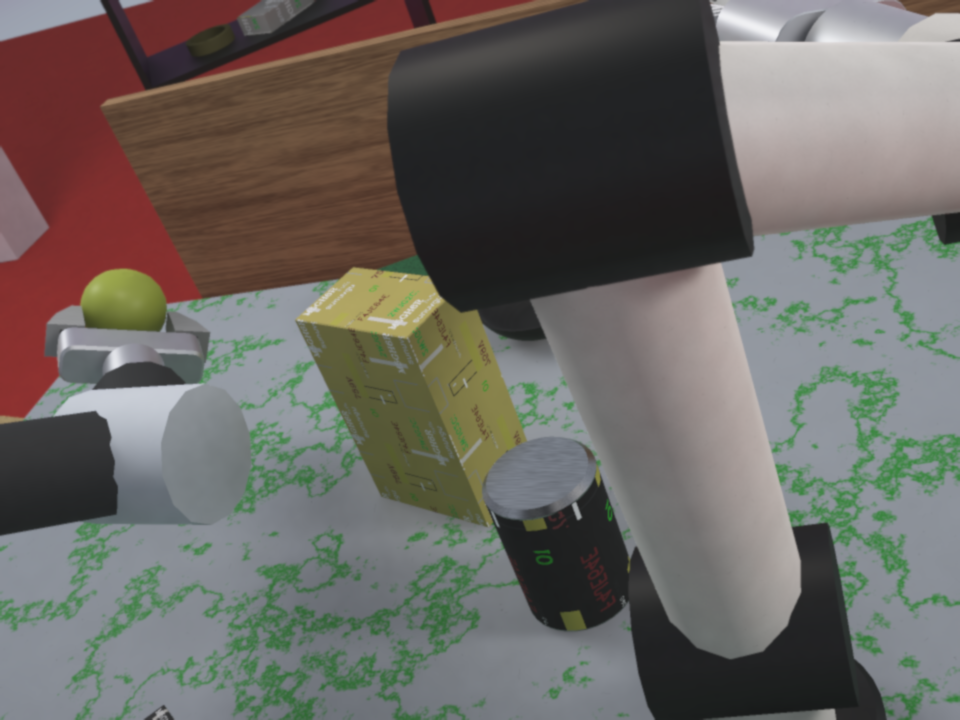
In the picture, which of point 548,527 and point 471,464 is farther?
point 471,464

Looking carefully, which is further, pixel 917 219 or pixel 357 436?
pixel 917 219

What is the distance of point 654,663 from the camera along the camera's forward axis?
21.91 inches

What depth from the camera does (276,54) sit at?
14.615ft

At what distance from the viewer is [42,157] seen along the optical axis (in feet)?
14.242

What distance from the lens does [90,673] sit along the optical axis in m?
0.880

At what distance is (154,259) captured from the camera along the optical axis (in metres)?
3.241

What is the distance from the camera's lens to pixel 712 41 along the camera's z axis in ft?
1.177

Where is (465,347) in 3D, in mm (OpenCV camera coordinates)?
(-10, -9, 821)

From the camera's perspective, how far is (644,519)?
0.478 metres

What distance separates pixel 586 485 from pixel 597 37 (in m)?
0.406

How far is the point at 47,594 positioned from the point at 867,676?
0.666 metres

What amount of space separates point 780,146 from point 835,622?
0.817ft

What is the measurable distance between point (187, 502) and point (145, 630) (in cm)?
17.5

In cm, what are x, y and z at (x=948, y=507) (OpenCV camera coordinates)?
(29.8, 9.4, 74.7)

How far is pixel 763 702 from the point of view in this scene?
0.555 m

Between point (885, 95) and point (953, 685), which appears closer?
point (885, 95)
